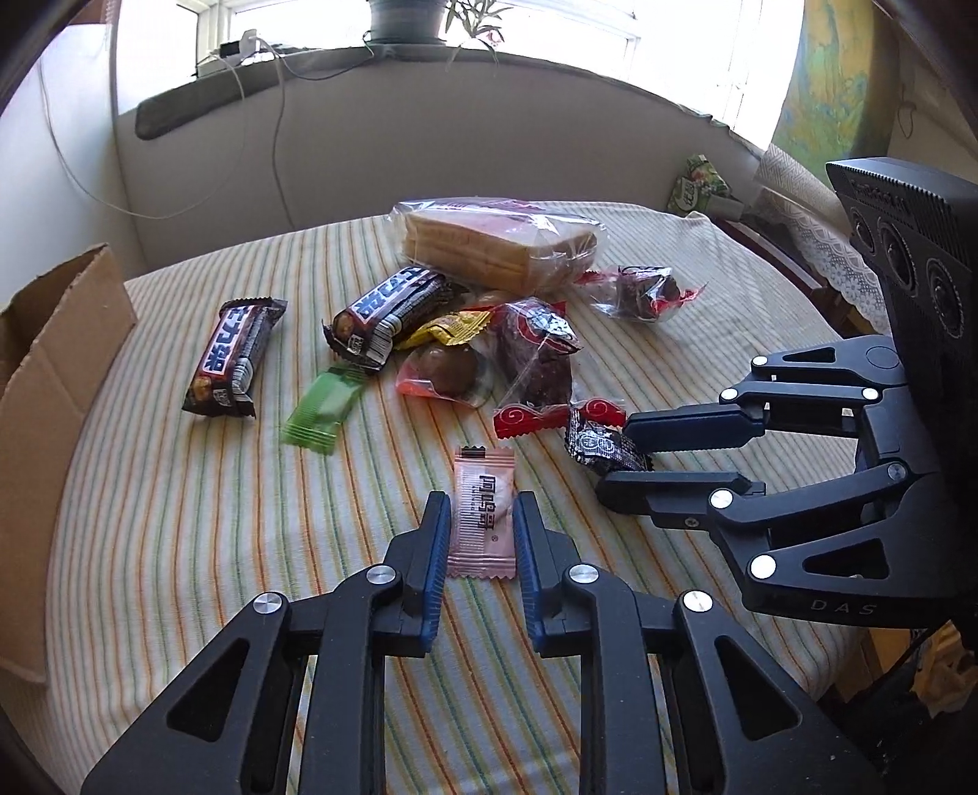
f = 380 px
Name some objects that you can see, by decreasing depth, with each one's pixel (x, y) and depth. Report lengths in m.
green plastic bag: [693, 189]; 0.700 m
packaged bread: [516, 247]; 0.178 m
chocolate bar: [365, 333]; 0.165 m
yellow candy packet: [461, 327]; 0.162 m
round brown candy: [451, 371]; 0.158 m
red plastic snack packet: [538, 353]; 0.144 m
green candy packet: [314, 424]; 0.142 m
chocolate bar: [222, 379]; 0.131 m

